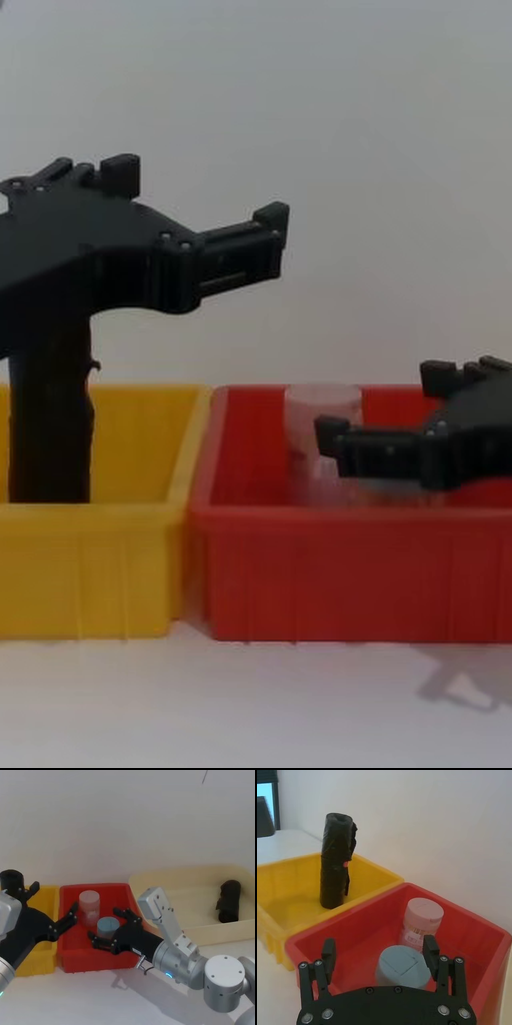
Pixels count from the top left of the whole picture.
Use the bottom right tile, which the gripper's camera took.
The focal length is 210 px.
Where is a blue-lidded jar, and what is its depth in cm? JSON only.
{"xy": [400, 963], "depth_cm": 19.3}
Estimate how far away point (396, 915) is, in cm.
37.7
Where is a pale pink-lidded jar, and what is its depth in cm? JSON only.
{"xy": [421, 921], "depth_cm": 27.0}
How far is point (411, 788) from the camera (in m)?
0.407
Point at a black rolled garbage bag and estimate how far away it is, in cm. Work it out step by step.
Pixel: (336, 860)
Edge pixels: (321, 859), (348, 862)
Size in the image = √((348 - 321)² + (862 - 859)²) = 27 px
Real size ≈ 4.4 cm
Distance from the camera = focal length × real size / size in the image = 210 × 4.4 / 27 = 34.2 cm
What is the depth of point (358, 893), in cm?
44.4
